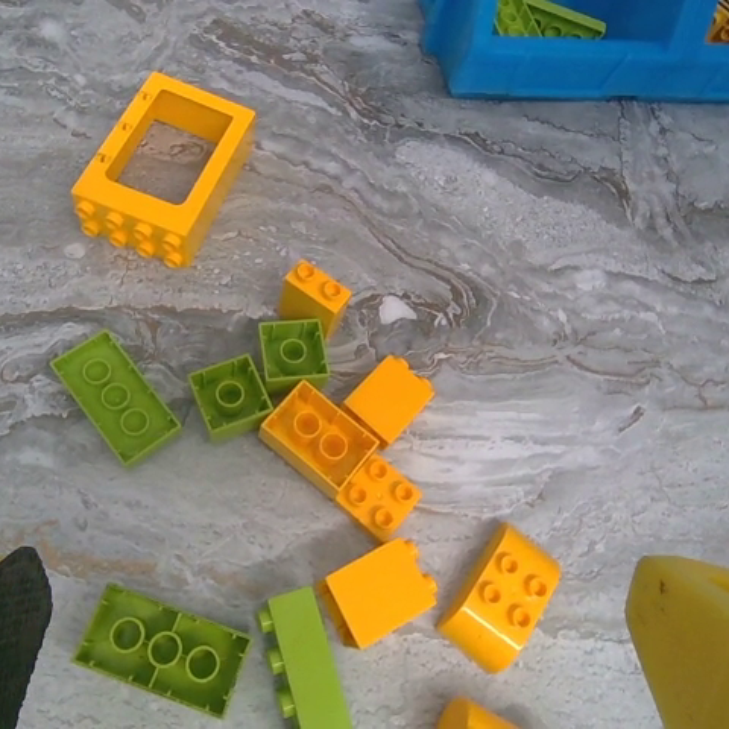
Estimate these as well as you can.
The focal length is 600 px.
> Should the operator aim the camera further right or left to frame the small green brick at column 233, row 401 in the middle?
Left
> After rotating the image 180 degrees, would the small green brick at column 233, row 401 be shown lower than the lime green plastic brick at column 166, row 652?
Yes
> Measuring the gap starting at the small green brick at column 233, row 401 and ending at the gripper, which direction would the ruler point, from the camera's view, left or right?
Right
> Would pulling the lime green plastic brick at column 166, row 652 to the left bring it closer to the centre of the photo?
No
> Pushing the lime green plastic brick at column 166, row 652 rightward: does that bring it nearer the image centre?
Yes
